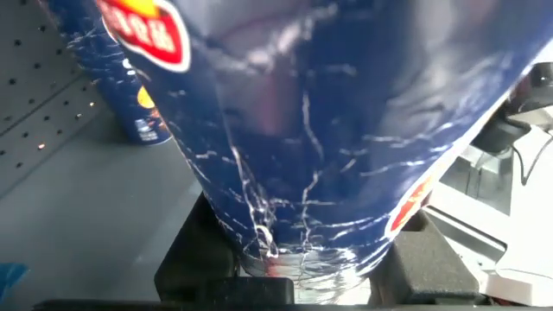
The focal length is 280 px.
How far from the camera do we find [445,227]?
34.6 cm

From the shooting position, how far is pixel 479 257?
0.33 metres

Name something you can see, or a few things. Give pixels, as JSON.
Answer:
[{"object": "chip can", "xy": [328, 130]}]

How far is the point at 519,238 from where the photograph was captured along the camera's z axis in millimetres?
335

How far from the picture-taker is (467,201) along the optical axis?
35.4 cm

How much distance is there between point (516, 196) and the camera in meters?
0.37

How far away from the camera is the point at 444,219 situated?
345 mm

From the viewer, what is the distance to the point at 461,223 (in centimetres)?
34.1
